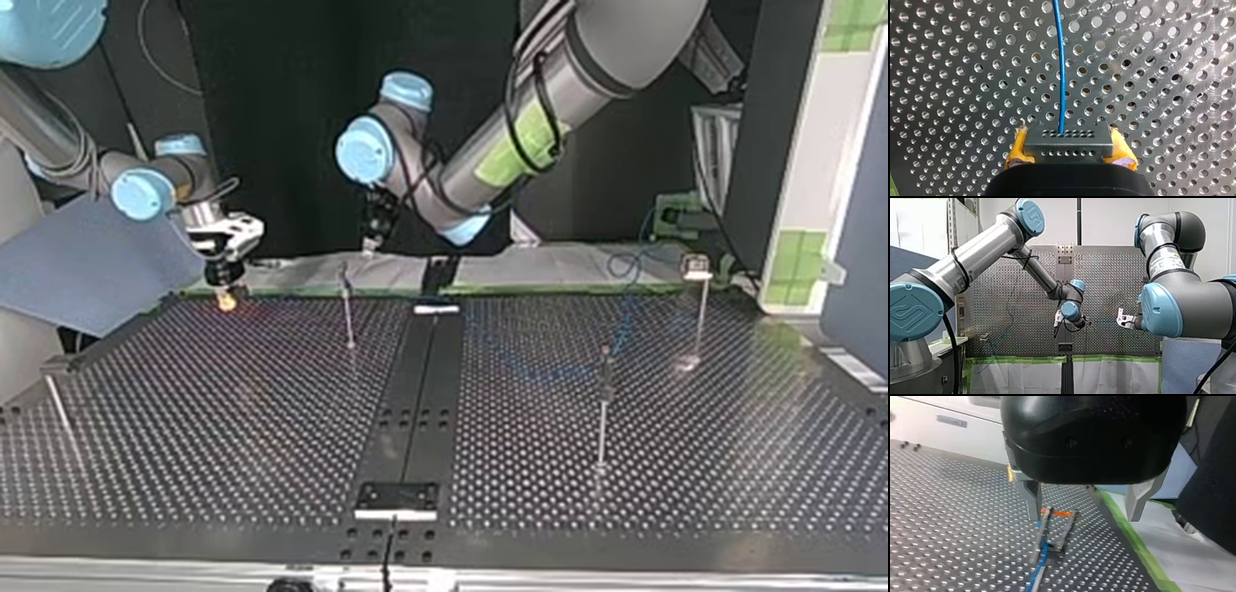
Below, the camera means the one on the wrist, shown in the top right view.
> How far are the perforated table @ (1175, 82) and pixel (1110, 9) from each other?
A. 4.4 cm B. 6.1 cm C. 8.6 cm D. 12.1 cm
C
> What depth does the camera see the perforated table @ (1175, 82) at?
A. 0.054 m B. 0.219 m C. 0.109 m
B
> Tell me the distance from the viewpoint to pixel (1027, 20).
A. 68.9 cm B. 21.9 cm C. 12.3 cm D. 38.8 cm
B
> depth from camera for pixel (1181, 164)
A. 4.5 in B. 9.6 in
B
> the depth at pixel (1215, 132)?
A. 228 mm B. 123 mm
A
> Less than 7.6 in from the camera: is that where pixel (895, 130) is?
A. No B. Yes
A
